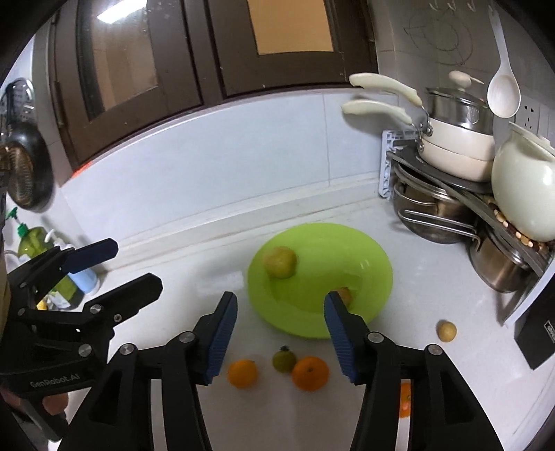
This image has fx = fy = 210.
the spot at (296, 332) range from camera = 10 inches
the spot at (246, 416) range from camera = 7 inches
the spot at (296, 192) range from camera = 17 inches
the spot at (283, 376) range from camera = 9 inches
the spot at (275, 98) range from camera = 12 inches
